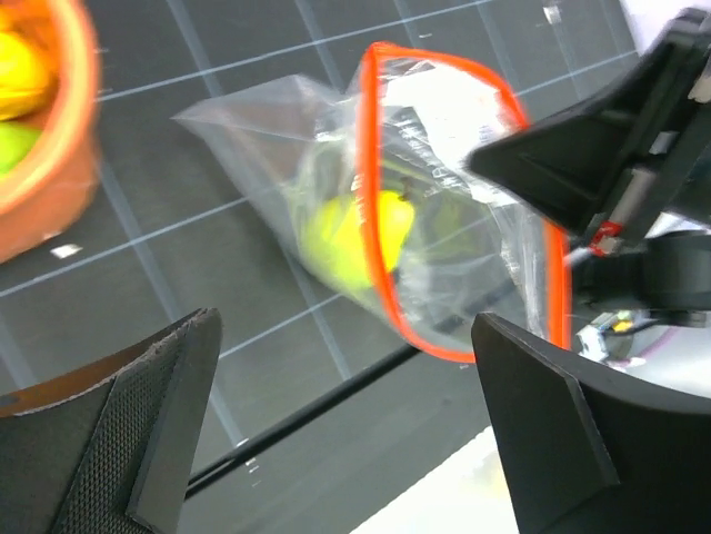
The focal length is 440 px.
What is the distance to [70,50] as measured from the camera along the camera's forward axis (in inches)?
6.79

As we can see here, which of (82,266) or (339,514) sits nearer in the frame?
(82,266)

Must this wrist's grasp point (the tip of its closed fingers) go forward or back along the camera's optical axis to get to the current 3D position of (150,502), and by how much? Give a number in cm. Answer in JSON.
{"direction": "back", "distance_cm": 5.2}

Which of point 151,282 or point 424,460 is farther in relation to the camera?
point 424,460

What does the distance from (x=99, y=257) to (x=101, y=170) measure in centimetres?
6.5

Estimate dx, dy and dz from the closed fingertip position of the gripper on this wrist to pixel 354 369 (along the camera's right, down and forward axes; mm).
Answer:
(2, 72, 243)

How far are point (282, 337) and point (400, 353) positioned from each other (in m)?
0.114

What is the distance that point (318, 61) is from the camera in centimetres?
39.9

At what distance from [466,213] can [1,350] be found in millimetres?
323

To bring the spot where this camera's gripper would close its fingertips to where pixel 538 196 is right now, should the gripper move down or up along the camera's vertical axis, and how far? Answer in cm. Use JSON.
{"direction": "up", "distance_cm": 5.9}

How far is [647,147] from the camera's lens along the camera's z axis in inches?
7.35

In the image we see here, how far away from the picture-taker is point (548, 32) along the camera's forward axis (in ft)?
1.704

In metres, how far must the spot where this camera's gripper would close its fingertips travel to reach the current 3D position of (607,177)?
0.146

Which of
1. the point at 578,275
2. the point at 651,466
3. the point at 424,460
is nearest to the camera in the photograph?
the point at 651,466

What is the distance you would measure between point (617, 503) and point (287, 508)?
34.1cm

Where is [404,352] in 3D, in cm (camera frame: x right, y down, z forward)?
(4.6, 7.8, 41.3)

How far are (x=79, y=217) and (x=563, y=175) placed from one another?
323 millimetres

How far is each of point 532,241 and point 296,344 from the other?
210mm

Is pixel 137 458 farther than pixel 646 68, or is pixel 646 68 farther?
pixel 646 68

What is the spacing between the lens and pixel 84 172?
0.956 feet

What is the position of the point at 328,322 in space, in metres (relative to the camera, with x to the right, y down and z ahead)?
(-0.025, 0.046, 0.385)

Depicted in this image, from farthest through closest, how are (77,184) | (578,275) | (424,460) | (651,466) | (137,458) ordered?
(578,275) → (424,460) → (77,184) → (137,458) → (651,466)

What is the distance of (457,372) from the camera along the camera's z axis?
432 mm

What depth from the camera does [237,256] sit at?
359 millimetres

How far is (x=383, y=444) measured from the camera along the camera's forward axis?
1.295 ft

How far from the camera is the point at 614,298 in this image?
459 mm

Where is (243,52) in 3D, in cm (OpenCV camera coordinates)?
(-9.7, -18.6, 37.2)
